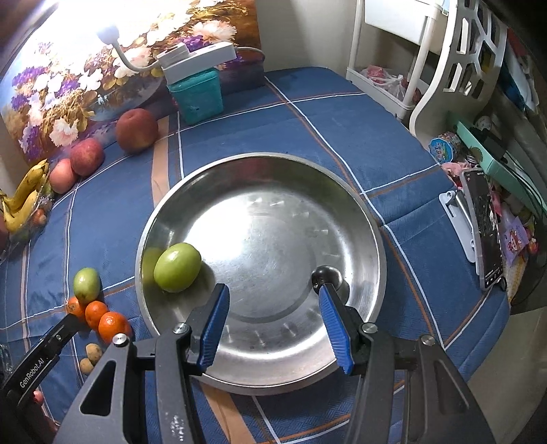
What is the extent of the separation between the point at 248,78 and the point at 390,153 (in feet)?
0.985

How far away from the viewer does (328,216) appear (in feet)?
0.712

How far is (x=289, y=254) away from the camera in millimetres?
207

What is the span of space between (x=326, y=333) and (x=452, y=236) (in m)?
0.216

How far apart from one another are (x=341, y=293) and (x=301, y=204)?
0.342ft

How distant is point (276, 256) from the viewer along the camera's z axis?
207mm

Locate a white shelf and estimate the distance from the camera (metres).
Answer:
(381, 94), 0.362 metres

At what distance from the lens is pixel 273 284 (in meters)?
0.196

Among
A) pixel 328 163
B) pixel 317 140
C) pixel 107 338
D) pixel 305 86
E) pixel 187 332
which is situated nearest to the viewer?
pixel 187 332

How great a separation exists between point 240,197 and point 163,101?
0.284 meters

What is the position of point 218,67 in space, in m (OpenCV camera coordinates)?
(-0.100, -0.314, 0.291)

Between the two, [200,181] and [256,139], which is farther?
[256,139]

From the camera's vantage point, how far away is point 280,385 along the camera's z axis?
12.8 centimetres

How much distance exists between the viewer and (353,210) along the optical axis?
196 millimetres

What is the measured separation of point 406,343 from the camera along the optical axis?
66mm

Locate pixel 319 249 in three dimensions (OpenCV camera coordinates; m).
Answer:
(0.047, 0.014, 0.207)

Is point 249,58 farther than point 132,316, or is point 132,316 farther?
point 249,58

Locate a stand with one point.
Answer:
(459, 232)

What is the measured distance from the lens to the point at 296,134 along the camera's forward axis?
27.8cm

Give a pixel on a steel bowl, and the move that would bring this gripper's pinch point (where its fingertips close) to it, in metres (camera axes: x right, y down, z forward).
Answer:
(339, 183), offset (0.067, -0.088, 0.072)
